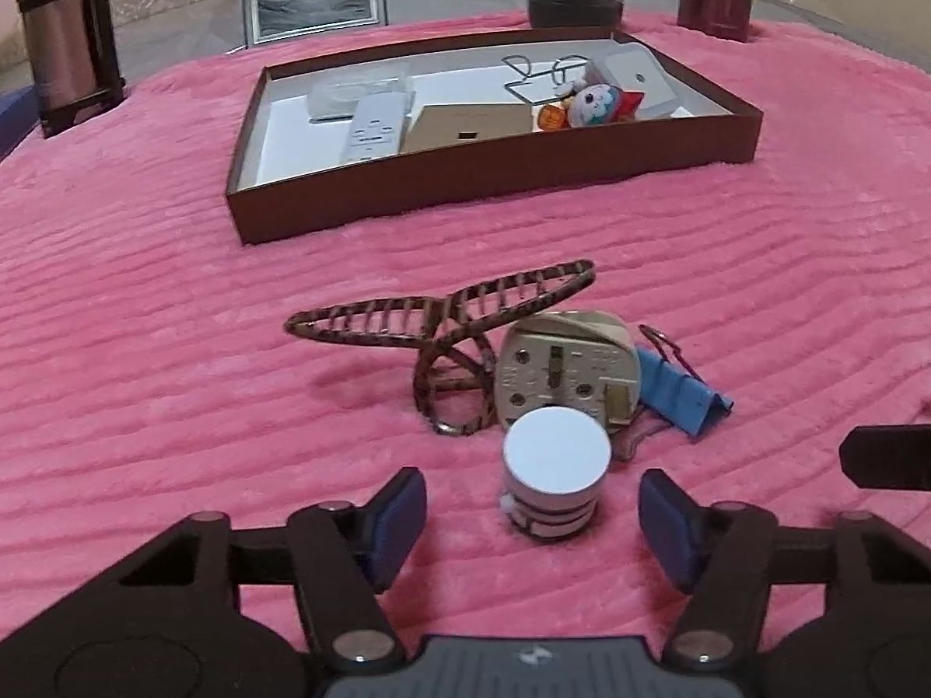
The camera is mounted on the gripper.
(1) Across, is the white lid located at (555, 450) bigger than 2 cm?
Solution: Yes
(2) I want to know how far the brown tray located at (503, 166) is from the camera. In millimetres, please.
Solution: 321 mm
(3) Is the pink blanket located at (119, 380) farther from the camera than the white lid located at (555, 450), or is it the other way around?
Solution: The pink blanket
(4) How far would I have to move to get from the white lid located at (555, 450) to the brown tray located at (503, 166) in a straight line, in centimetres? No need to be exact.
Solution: 21 cm
